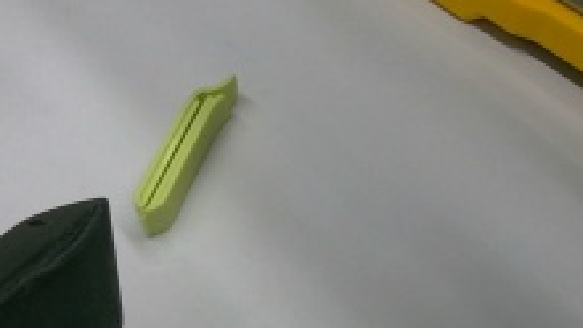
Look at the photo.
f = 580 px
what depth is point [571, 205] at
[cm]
It's 19.3 cm away.
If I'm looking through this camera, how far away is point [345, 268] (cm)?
Estimated at 17.6 cm.
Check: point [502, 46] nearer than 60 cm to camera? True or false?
True
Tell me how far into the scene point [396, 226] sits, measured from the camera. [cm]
Estimated at 18.6 cm.
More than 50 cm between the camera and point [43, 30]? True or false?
False
